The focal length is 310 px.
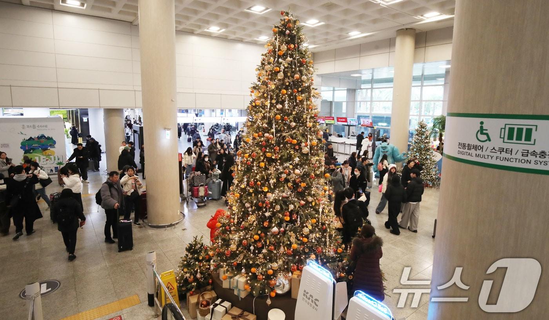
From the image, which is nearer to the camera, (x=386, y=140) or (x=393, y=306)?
(x=393, y=306)

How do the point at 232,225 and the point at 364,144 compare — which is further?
the point at 364,144

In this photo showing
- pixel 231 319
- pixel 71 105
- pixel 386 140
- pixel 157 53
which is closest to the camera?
pixel 231 319

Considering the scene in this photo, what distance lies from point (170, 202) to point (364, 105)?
17.2 m

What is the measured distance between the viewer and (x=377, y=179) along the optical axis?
13.8 meters

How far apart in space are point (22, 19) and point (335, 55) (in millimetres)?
12978

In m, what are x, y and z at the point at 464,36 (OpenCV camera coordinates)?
(1.28, -0.84, 2.12)

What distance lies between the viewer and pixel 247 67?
49.7ft

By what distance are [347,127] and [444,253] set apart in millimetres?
20897

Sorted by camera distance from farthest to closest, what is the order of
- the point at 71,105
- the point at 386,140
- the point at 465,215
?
the point at 386,140 > the point at 71,105 > the point at 465,215

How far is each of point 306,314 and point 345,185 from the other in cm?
697

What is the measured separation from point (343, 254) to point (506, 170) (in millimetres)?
3347

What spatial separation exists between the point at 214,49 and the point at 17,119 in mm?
7833

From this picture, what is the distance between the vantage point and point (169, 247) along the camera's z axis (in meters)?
6.72

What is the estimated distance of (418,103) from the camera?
1812cm

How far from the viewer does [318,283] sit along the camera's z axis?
2.66 meters

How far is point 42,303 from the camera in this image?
15.6 ft

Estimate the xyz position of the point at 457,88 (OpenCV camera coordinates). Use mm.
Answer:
(1264, -495, 2156)

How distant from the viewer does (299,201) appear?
4.49 meters

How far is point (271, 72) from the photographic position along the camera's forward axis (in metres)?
4.39

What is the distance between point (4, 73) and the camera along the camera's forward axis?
993 centimetres

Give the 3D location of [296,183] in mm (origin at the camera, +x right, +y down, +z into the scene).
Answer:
(313, 344, 4500)

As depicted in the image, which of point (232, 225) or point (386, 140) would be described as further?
point (386, 140)
